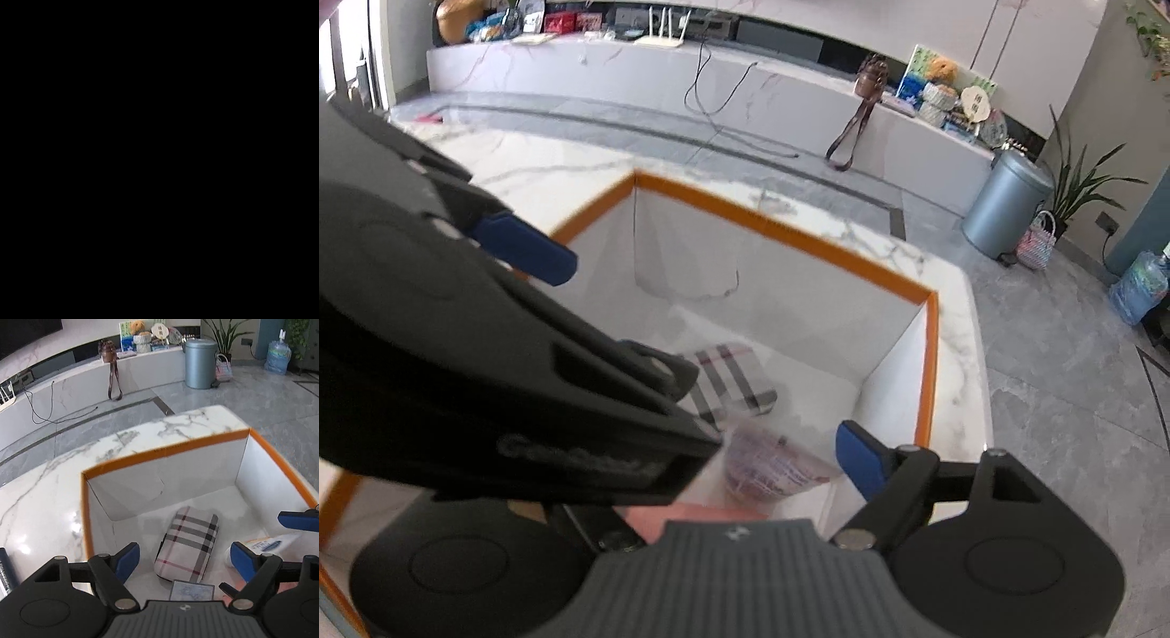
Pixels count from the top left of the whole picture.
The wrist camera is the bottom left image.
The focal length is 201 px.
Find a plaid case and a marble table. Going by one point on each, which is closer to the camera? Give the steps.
Plaid case: pixel (189, 547), depth ≈ 23.8 cm
Marble table: pixel (36, 493), depth ≈ 31.8 cm
Compare the depths: 23.8 < 31.8
Closer to the camera: plaid case
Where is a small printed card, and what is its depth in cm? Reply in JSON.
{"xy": [191, 590], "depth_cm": 18.8}
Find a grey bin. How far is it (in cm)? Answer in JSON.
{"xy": [200, 363], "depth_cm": 122.9}
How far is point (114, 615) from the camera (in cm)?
5.3
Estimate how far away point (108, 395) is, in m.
1.30
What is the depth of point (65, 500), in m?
0.31
